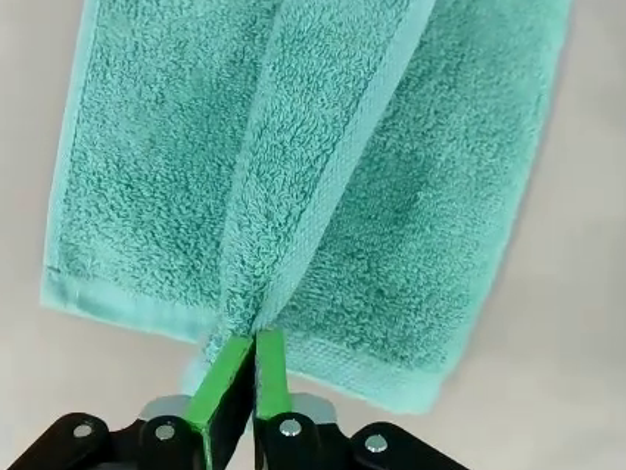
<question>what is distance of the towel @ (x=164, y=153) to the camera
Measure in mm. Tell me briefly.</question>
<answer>Roughly 201 mm.</answer>
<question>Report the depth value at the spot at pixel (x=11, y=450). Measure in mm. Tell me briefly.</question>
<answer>249 mm, roughly.</answer>
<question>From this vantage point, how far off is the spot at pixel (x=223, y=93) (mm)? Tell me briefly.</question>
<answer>Around 195 mm.</answer>
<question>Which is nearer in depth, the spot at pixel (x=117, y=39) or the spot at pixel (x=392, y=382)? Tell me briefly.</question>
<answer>That's the spot at pixel (x=117, y=39).</answer>
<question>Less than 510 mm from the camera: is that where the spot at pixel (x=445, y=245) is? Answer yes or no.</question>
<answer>Yes</answer>
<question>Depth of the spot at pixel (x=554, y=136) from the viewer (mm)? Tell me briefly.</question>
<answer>It's about 205 mm away.</answer>
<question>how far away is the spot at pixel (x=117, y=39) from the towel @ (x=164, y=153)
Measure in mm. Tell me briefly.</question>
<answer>Roughly 49 mm in a straight line.</answer>
